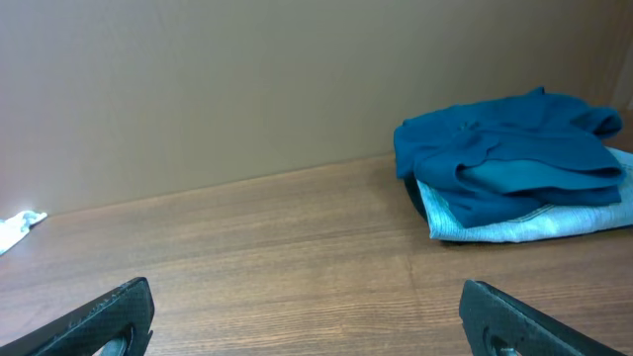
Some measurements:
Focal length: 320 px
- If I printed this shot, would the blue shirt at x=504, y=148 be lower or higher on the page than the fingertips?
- The blue shirt at x=504, y=148 is higher in the shot.
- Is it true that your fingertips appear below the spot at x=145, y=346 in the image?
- No.
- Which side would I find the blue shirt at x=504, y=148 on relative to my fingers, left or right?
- Right, I think.
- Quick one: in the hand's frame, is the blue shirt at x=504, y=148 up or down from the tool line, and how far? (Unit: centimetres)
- Move 5.1 cm down.
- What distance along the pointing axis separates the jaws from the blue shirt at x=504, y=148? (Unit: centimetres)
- About 27.6 cm along the axis.
